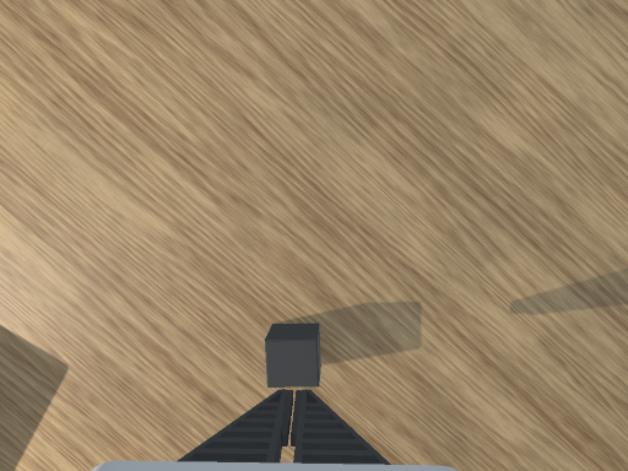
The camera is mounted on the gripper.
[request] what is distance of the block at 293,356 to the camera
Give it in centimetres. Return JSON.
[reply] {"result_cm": 17.5}
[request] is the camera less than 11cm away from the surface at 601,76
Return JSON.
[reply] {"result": false}
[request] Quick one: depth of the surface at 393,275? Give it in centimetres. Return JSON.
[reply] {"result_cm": 19.0}
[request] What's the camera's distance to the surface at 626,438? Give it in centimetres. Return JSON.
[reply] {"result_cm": 19.4}
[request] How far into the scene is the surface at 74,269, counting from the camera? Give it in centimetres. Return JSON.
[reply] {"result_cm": 20.0}
